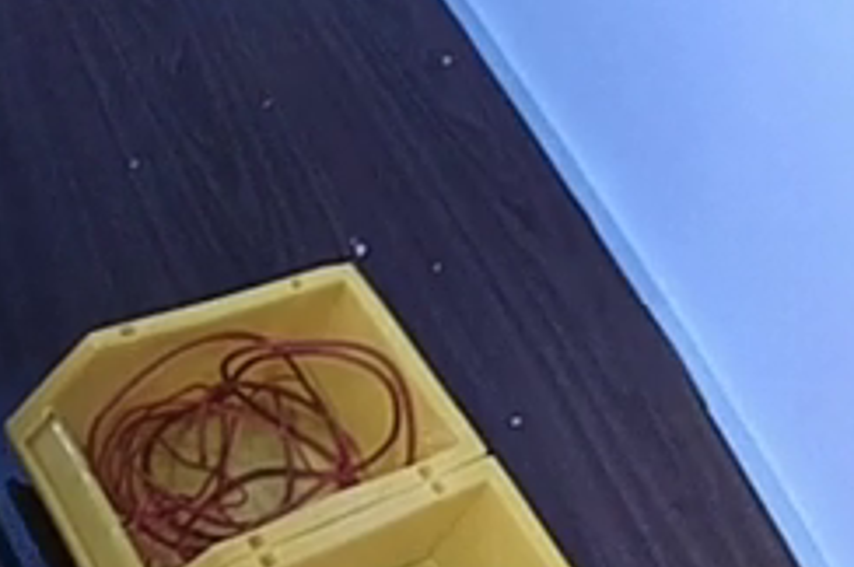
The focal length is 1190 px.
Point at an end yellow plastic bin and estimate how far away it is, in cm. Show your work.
Position in the image: (327, 299)
Endpoints: (53, 519), (402, 332)
Span in pixels = √((402 - 53)² + (519 - 332)²) = 396 px
Actual span ≈ 18.2 cm
Depth = focal length × actual span / span in pixels = 1190 × 18.2 / 396 = 54.7 cm
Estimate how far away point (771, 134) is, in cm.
67.6
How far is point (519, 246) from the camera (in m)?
0.748
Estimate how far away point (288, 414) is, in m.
0.604
